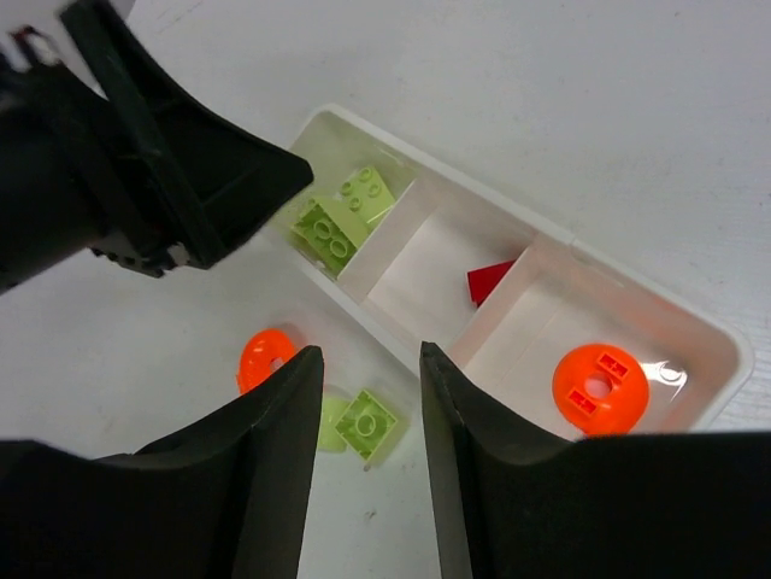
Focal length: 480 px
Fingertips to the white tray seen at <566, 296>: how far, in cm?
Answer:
16.4
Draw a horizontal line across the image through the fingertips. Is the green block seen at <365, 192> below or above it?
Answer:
above
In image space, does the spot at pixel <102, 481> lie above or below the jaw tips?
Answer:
below
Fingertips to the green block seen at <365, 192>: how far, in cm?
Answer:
20.4
